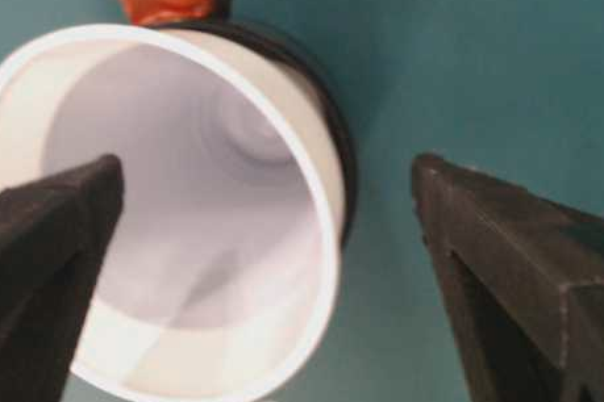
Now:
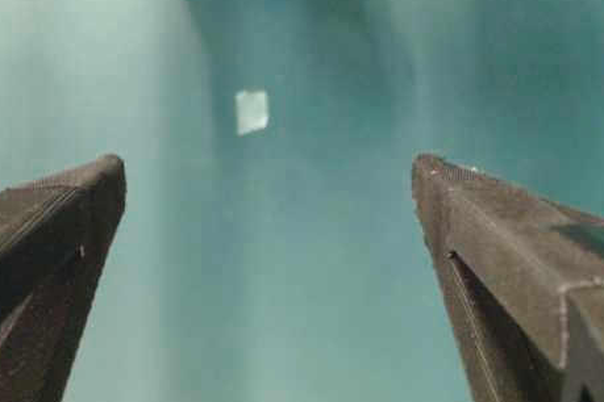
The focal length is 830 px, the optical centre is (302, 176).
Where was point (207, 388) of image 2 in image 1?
out of view
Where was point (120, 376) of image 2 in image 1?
out of view
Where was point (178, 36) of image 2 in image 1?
hidden
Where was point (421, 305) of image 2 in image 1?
out of view
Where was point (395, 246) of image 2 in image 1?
out of view
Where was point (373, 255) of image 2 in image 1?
out of view
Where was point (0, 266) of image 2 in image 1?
on the gripper
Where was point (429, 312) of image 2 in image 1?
out of view
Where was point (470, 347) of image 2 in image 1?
on the gripper
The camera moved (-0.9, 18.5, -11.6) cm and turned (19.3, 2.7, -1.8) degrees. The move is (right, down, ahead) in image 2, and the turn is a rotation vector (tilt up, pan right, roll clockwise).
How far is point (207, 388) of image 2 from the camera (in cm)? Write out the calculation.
In image 1: out of view, so can't triangulate
Estimated depth ≈ 32.0 cm
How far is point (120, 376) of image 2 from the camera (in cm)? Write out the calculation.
In image 1: out of view, so can't triangulate
Estimated depth ≈ 32.0 cm
